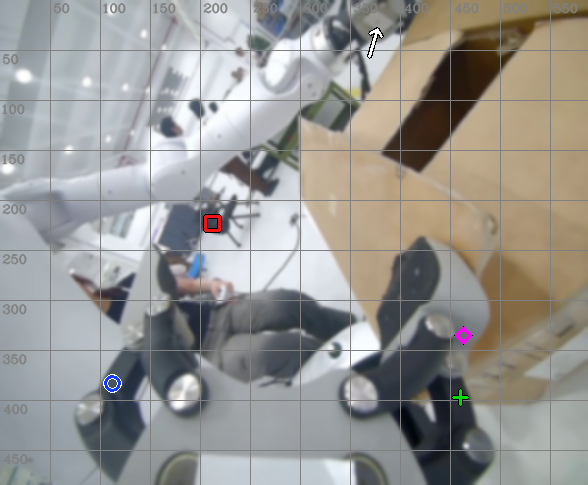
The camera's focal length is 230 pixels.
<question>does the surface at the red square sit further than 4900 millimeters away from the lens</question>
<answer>nope</answer>
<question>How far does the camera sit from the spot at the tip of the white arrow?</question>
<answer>290 millimeters</answer>
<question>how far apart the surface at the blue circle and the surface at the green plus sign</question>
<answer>112 millimeters</answer>
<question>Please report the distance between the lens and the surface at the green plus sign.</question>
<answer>73 millimeters</answer>
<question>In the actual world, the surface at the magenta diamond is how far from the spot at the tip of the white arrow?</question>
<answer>386 millimeters</answer>
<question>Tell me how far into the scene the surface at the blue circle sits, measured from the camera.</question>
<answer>70 millimeters</answer>
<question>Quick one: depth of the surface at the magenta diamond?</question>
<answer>73 millimeters</answer>
